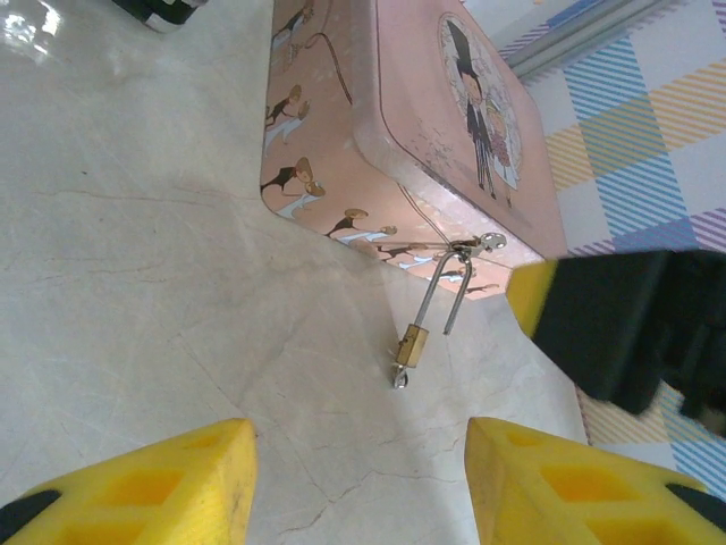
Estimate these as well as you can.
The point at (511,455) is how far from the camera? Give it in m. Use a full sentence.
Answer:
Seen from the camera, the point at (511,455) lies at a depth of 0.072 m.
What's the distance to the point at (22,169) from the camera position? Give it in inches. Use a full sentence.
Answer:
The estimated depth of the point at (22,169) from the camera is 6.2 in.
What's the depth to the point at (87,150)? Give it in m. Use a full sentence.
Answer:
From the lens, the point at (87,150) is about 0.177 m away.
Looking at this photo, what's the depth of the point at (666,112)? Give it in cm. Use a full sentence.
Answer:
The distance between the lens and the point at (666,112) is 56.7 cm.
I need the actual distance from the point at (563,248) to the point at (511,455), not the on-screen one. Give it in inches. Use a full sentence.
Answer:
The direct distance between the point at (563,248) and the point at (511,455) works out to 12.6 in.
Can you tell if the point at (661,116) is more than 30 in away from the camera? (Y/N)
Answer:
N
